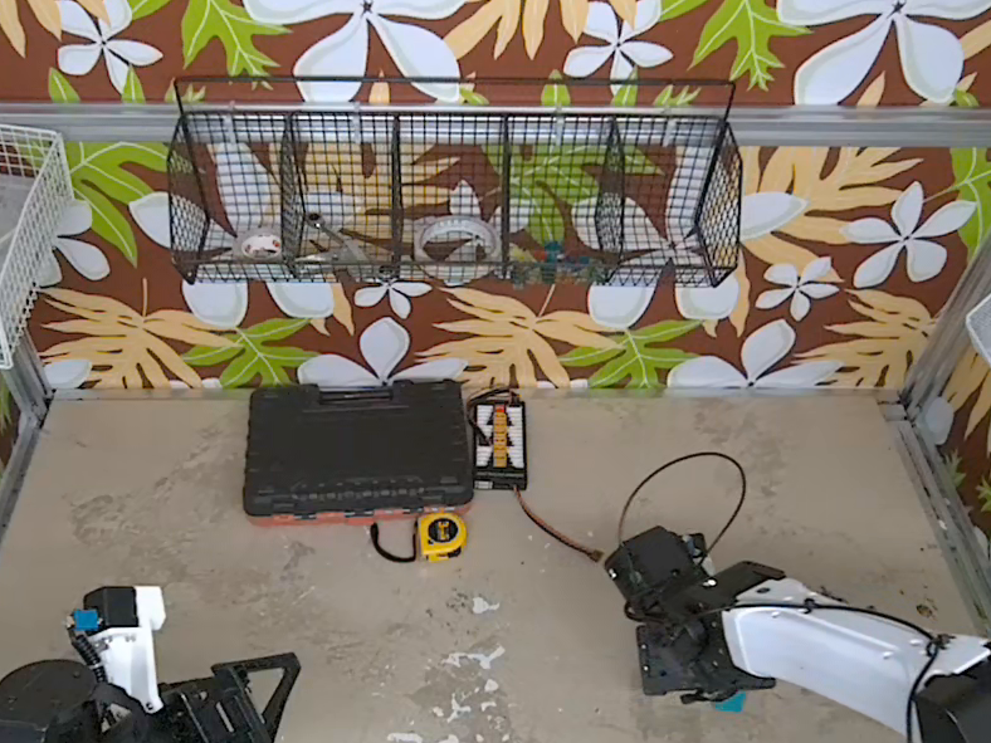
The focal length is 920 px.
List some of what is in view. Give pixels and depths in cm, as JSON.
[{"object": "black tool case", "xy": [360, 449], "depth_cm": 113.3}, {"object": "yellow tape measure", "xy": [443, 533], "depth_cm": 105.8}, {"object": "black battery holder box", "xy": [499, 428], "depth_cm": 116.8}, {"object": "black wire basket", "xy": [589, 181], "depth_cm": 98.2}]
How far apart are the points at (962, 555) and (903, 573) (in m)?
0.122
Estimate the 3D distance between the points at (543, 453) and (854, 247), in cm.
43.9
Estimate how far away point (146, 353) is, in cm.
122.1
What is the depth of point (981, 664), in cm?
52.0
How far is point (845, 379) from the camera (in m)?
1.260
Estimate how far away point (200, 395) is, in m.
1.272
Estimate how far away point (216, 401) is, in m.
1.250
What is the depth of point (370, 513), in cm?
107.2
